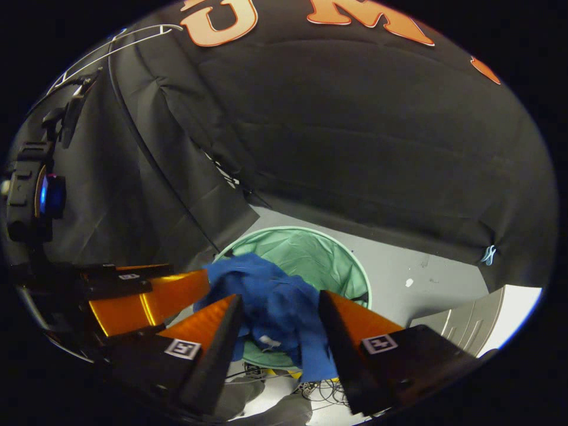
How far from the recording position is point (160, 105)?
591 mm

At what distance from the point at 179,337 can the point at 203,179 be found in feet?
3.454

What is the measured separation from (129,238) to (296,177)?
0.898 m

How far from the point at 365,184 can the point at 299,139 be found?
1.034 ft

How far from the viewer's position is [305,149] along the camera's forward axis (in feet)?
2.235

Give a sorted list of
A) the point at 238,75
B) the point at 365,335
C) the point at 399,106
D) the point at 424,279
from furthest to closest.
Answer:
the point at 424,279 > the point at 238,75 > the point at 399,106 > the point at 365,335

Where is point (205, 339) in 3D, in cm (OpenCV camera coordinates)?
(-4.3, 8.0, 7.8)

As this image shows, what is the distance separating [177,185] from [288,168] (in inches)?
23.50

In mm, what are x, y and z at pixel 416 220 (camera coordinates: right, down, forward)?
(573, 35, 681)

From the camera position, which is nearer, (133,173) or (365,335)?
(365,335)

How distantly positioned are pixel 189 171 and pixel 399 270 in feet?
3.918

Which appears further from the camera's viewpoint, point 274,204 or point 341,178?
point 274,204

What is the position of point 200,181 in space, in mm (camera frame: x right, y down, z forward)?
(-466, -205, 992)

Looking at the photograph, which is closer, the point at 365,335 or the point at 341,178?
the point at 365,335

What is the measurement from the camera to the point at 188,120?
0.755 m

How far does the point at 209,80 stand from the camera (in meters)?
0.531

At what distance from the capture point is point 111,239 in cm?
65.0

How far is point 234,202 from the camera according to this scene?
1206 mm

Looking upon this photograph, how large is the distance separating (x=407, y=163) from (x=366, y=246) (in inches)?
19.96

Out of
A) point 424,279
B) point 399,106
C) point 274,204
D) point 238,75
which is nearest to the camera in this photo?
point 399,106

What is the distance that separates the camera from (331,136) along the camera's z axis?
1.886ft

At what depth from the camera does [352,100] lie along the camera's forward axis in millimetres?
425

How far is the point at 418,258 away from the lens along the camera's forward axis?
2.440 feet
